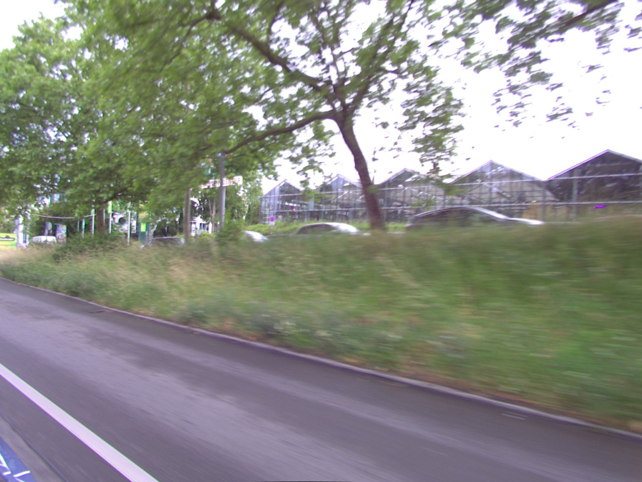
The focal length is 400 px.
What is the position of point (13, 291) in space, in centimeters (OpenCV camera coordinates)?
(-1129, 182, 1432)

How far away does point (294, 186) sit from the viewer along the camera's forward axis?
36.9m

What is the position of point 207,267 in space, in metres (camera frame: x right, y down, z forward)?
(-3.39, 0.77, 11.83)

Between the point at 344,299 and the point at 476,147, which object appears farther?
the point at 476,147

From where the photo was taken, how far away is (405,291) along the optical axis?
7.39 meters

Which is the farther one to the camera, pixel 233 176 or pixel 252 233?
pixel 233 176

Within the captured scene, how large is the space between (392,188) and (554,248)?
83.2ft

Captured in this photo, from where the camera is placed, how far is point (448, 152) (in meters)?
11.0

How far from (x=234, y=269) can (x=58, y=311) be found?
4650 millimetres

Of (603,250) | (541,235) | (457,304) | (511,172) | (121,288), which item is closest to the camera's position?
(457,304)

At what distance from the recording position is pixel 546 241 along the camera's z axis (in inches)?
300

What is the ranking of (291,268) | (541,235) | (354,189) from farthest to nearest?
(354,189)
(291,268)
(541,235)

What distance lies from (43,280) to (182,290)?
26.5 feet

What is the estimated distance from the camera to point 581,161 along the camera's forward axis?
23.7 meters

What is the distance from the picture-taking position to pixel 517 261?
716 cm

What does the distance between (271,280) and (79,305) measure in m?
6.21

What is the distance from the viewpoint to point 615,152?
895 inches

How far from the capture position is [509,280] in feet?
22.1

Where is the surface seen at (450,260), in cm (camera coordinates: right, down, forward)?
(245, 37, 774)

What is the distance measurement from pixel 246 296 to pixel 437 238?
438 centimetres

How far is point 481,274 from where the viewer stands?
733 cm

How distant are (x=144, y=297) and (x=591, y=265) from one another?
9643 mm

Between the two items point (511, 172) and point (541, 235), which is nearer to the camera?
point (541, 235)
